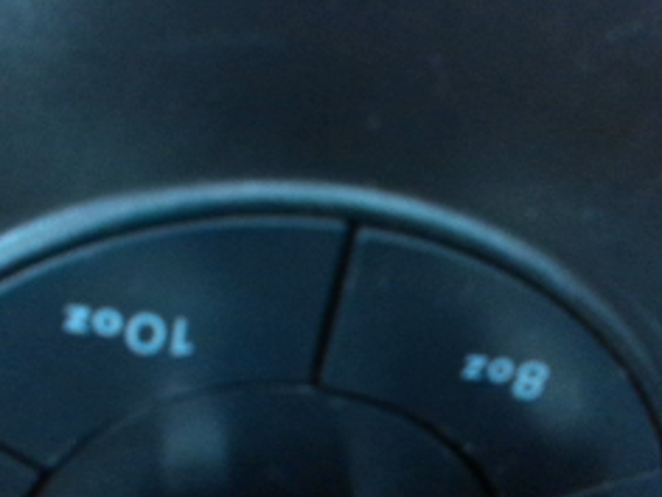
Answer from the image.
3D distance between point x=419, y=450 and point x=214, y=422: 15 millimetres
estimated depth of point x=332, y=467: 65 millimetres
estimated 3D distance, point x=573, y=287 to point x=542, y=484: 17 millimetres
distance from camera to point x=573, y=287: 60 millimetres
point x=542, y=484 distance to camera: 68 millimetres
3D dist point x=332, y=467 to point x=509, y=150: 27 millimetres
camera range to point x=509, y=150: 55 millimetres
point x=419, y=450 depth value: 65 millimetres
